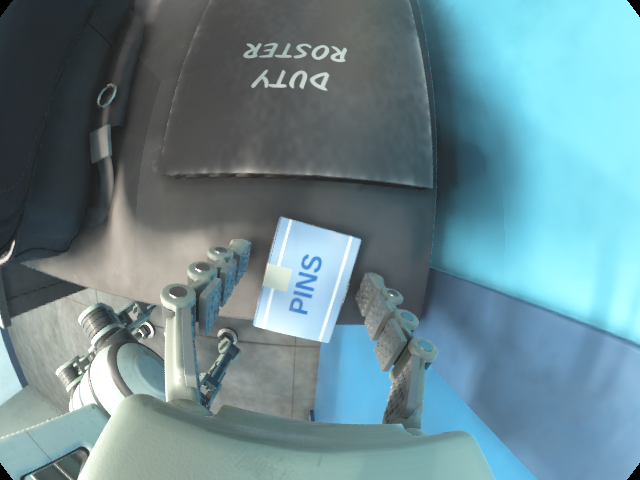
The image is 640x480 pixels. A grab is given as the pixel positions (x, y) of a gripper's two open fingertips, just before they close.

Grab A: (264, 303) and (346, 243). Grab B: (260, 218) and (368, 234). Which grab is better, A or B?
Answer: B

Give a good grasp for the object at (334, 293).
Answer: [[254, 261], [353, 286]]

